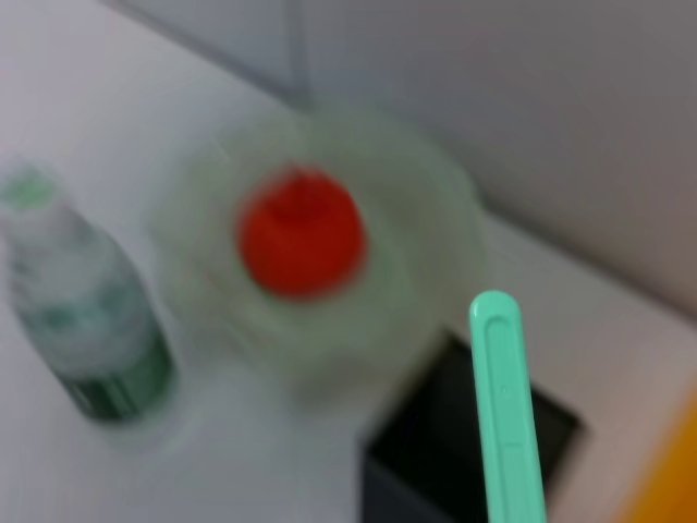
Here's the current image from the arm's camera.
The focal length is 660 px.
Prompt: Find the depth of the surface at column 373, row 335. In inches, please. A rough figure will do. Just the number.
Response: 17

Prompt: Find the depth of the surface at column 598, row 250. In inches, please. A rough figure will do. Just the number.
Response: 19

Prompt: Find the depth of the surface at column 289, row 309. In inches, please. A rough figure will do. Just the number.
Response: 18

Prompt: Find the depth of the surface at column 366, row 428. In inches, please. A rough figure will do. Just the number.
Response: 16

